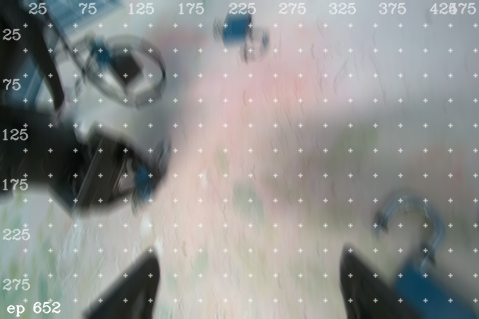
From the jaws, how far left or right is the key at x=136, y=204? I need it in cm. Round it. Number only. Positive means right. -15
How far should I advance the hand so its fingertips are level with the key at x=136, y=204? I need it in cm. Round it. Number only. 16
